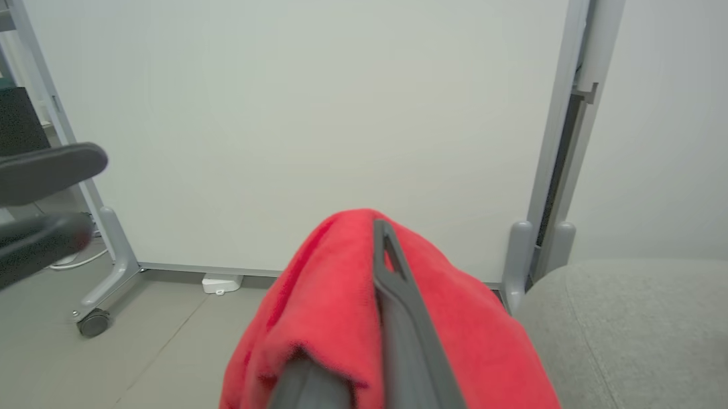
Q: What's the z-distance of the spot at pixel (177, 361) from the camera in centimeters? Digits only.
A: 67.6
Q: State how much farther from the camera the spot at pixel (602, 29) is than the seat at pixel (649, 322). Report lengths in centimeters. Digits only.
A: 21.0
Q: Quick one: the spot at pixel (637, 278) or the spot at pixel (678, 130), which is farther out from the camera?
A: spot at pixel (678, 130)
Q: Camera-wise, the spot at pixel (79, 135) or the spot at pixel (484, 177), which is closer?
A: spot at pixel (484, 177)
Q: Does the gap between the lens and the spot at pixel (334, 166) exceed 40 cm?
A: Yes
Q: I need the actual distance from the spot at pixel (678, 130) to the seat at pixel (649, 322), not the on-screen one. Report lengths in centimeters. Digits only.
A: 43.4
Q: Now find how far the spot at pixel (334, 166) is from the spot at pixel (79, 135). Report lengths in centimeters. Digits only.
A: 56.9
